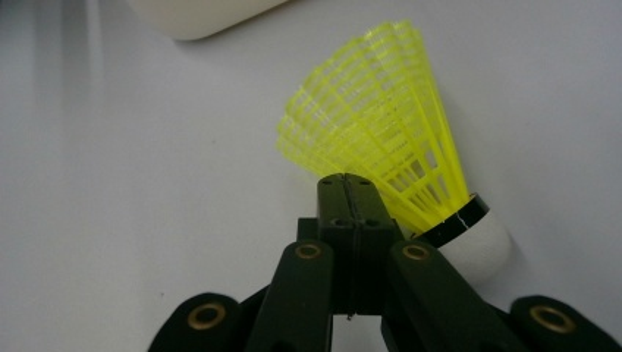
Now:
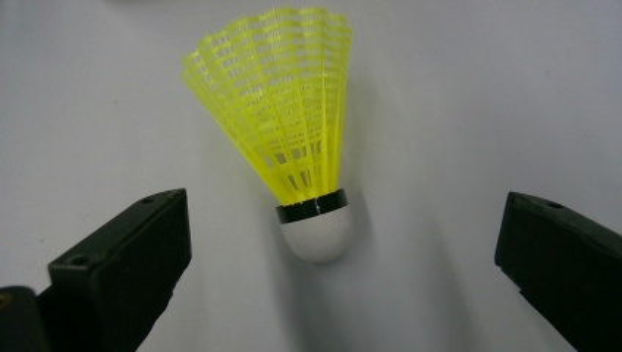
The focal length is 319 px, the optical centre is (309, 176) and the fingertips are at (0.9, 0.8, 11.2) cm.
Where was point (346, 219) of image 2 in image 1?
[497, 225]
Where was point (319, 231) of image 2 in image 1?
[480, 244]
